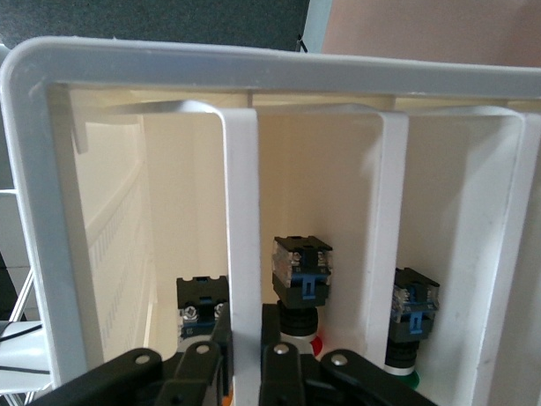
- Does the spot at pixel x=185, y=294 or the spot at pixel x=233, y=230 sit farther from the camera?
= spot at pixel x=185, y=294
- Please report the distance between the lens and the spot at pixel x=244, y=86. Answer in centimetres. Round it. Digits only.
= 11
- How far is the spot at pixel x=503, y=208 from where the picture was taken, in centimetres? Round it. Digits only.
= 17
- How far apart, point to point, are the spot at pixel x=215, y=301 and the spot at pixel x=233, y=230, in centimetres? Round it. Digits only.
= 10
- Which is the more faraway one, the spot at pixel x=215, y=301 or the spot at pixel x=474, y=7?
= spot at pixel x=474, y=7
